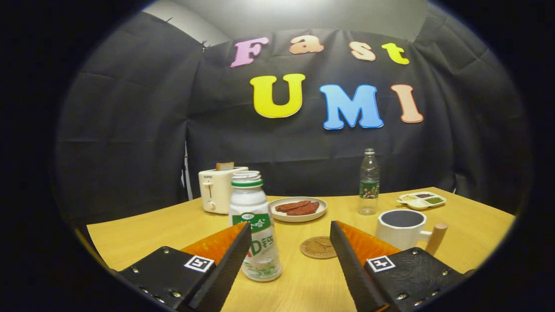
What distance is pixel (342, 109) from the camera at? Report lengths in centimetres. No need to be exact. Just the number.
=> 82
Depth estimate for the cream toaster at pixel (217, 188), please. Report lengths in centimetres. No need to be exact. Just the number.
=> 47
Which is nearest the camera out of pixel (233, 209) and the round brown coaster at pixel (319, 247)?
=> pixel (233, 209)
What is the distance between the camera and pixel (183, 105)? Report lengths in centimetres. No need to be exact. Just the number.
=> 95
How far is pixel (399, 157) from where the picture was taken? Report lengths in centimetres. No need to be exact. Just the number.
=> 74
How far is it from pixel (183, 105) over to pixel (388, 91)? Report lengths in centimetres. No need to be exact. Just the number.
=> 134
